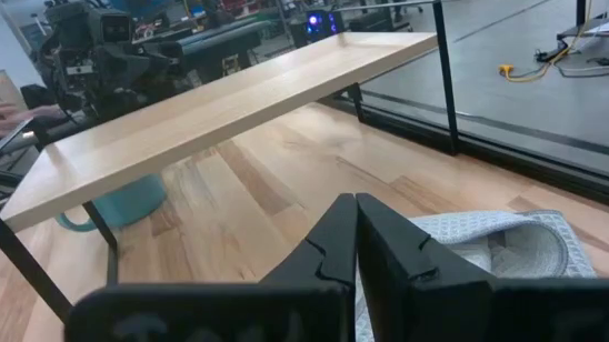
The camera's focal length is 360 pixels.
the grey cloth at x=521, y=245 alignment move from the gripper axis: 133 mm right, then 101 mm down.
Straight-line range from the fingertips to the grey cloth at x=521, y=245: 203 mm.
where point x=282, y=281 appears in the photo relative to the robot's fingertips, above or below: Below.
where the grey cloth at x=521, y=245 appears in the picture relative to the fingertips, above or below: Below.
